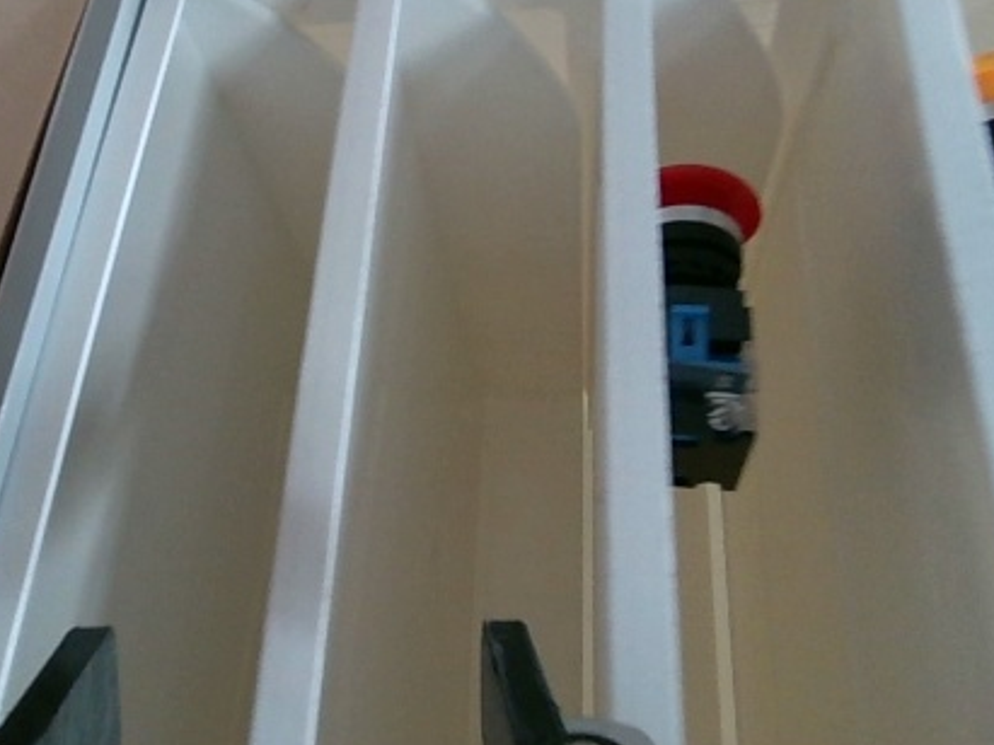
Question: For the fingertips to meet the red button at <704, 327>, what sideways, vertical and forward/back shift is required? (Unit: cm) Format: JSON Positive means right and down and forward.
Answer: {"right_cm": 9.0, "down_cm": -5.4, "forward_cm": 5.8}

